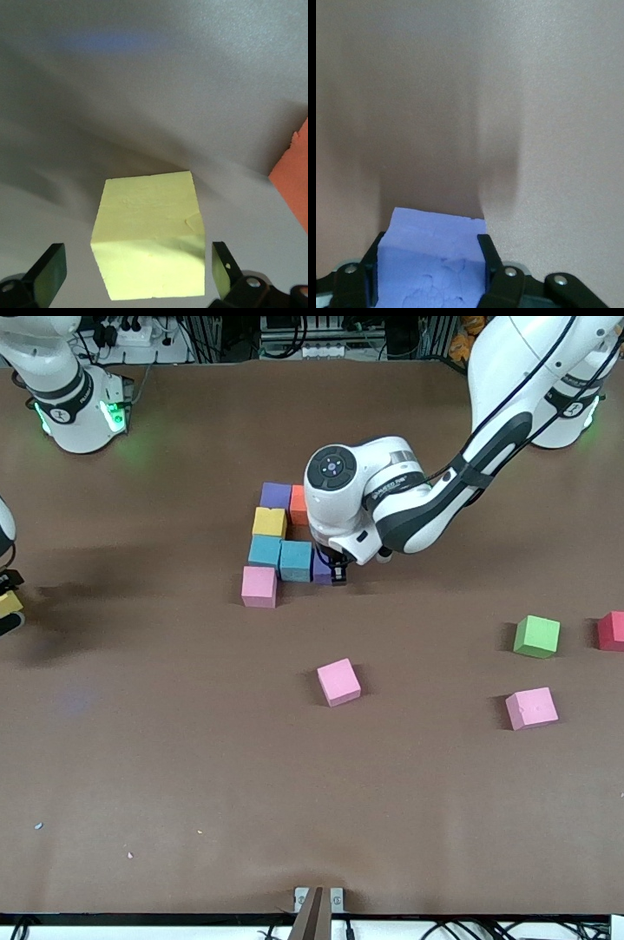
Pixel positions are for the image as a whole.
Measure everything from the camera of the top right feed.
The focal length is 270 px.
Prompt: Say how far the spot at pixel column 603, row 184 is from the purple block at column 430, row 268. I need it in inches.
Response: Somewhere around 5.0 inches.

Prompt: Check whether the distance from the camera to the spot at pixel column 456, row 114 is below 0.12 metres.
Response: No.

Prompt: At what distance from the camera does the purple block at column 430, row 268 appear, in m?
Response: The purple block at column 430, row 268 sits about 0.122 metres away.

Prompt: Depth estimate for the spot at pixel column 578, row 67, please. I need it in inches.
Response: Maybe 6.8 inches.

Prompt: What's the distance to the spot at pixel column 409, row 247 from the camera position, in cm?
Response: It's roughly 12.4 centimetres from the lens.

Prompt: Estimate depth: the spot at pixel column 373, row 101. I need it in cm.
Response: Approximately 17.7 centimetres.

